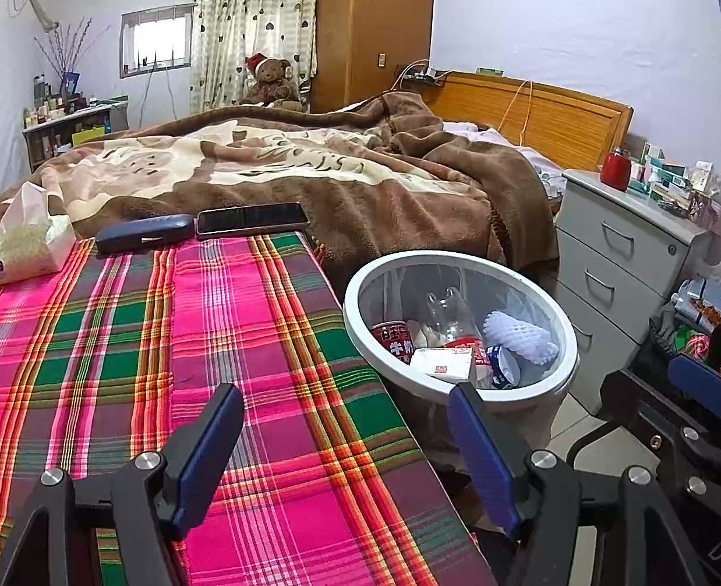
Prompt: The plaid-covered table at 120,352 and the grey drawer cabinet at 621,258: distance (mm)?
Response: 946 millimetres

Prompt: Compare the depth of the white-rimmed trash bin at 460,258 and the grey drawer cabinet at 621,258; which is closer to the camera?
Response: the white-rimmed trash bin

Prompt: which one closer to camera, the spot at 564,362 or the dark case at 146,233?
Response: the spot at 564,362

Prompt: Report the point-to-point distance between the phone at 252,221 and the spot at 279,76. [mm]
Response: 2301 millimetres

Prompt: In three-dimensional space, how far apart are the brown blanket at 324,177 and the dark case at 146,233 (mm)?
Response: 446 millimetres

Prompt: Tell me how far into the scene the plaid-covered table at 120,352 sits, measured from the camera. [mm]
Response: 258 millimetres

Prompt: closer to camera: the spot at 214,313 or the phone at 252,221?
Response: the spot at 214,313

Prompt: For the brown blanket at 324,177 and the spot at 504,25, which is farther from the camera?
Response: the spot at 504,25

